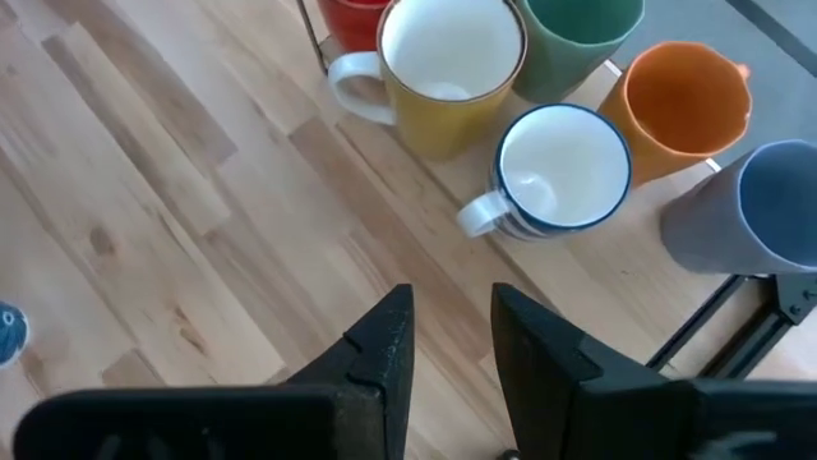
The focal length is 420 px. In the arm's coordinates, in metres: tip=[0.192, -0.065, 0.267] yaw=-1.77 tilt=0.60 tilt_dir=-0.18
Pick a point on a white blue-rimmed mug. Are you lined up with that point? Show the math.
White blue-rimmed mug: at (563, 168)
Going straight down, the gripper lands at: (431, 322)
Offset right in the picture: about 0.100 m
Offset up in the picture: about 0.113 m
Picture right, in the arm's axes = (cos(yaw), sin(yaw)) = (cos(-1.77), sin(-1.77)) = (-0.198, -0.980)
Picture up, in the arm's axes = (-sin(yaw), cos(yaw)) = (0.980, -0.198)
Move = offset right * picture right + offset up * picture up = 0.100 * (-0.198, -0.980) + 0.113 * (0.980, -0.198) = (0.091, -0.120) m
Goal = tip + move = (0.192, -0.065) + (0.091, -0.120) = (0.283, -0.185) m
Length of the move = sqrt(0.091^2 + (-0.120)^2) = 0.151 m
Lined up (within 0.02 m)? 0.151 >= 0.02, so no
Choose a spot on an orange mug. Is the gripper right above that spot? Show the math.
Orange mug: at (677, 106)
Going straight down, the gripper lands at: (431, 322)
Offset right in the picture: about 0.195 m
Offset up in the picture: about 0.166 m
Picture right, in the arm's axes = (cos(yaw), sin(yaw)) = (cos(-1.77), sin(-1.77)) = (-0.198, -0.980)
Picture up, in the arm's axes = (-sin(yaw), cos(yaw)) = (0.980, -0.198)
Move = offset right * picture right + offset up * picture up = 0.195 * (-0.198, -0.980) + 0.166 * (0.980, -0.198) = (0.124, -0.224) m
Goal = tip + move = (0.192, -0.065) + (0.124, -0.224) = (0.316, -0.289) m
Length of the move = sqrt(0.124^2 + (-0.224)^2) = 0.256 m
Lined up (within 0.02 m)? 0.256 >= 0.02, so no
